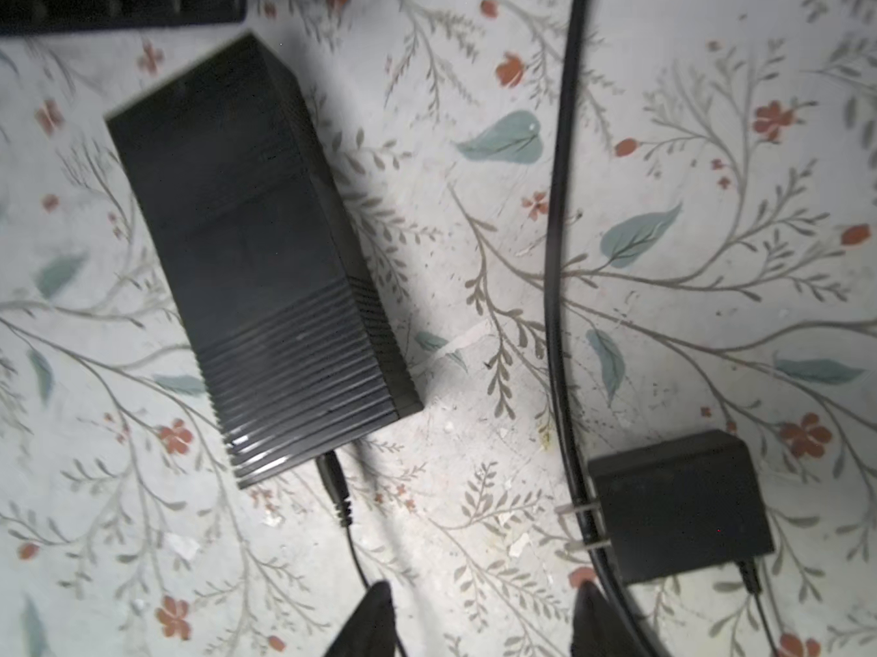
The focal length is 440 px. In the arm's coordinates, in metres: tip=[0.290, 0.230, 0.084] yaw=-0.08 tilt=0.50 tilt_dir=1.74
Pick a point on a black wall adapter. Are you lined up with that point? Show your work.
Black wall adapter: at (680, 505)
Going straight down, the gripper lands at: (507, 496)
Offset right in the image ≈ 0.057 m
Offset up in the image ≈ 0.007 m (measured in the arm's xy plane; from this camera angle, the point appears below the landing spot)
Image right, in the arm's axes = (cos(yaw), sin(yaw)) = (cos(-0.08), sin(-0.08)) = (0.997, -0.080)
Image up, in the arm's axes = (-sin(yaw), cos(yaw)) = (0.080, 0.997)
Move = offset right × image right + offset up × image up = 0.057 × (0.997, -0.080) + 0.007 × (0.080, 0.997) = (0.057, 0.002) m
New position = tip + move = (0.290, 0.230) + (0.057, 0.002) = (0.347, 0.232) m
Length of the move = √(0.057² + 0.002²) = 0.057 m
Lined up (within 0.02 m)? 0.057 ≥ 0.02, so no
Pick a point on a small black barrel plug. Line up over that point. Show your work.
Small black barrel plug: at (334, 487)
Going straight down, the gripper lands at: (507, 496)
Offset right in the image ≈ -0.063 m
Offset up in the image ≈ 0.006 m
Image right, in the arm's axes = (cos(yaw), sin(yaw)) = (cos(-0.08), sin(-0.08)) = (0.997, -0.080)
Image up, in the arm's axes = (-sin(yaw), cos(yaw)) = (0.080, 0.997)
Move = offset right × image right + offset up × image up = -0.063 × (0.997, -0.080) + 0.006 × (0.080, 0.997) = (-0.062, 0.011) m
New position = tip + move = (0.290, 0.230) + (-0.062, 0.011) = (0.228, 0.241) m
Length of the move = √((-0.062)² + 0.011²) = 0.063 m
Lined up before moving (within 0.02 m)? 0.063 ≥ 0.02, so no
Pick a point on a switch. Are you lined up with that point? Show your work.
Switch: at (261, 245)
Going straight down, the gripper lands at: (507, 496)
Offset right in the image ≈ -0.085 m
Offset up in the image ≈ 0.088 m
Image right, in the arm's axes = (cos(yaw), sin(yaw)) = (cos(-0.08), sin(-0.08)) = (0.997, -0.080)
Image up, in the arm's axes = (-sin(yaw), cos(yaw)) = (0.080, 0.997)
Move = offset right × image right + offset up × image up = -0.085 × (0.997, -0.080) + 0.088 × (0.080, 0.997) = (-0.078, 0.095) m
New position = tip + move = (0.290, 0.230) + (-0.078, 0.095) = (0.212, 0.325) m
Length of the move = √((-0.078)² + 0.095²) = 0.123 m
Lined up (within 0.02 m)? 0.123 ≥ 0.02, so no
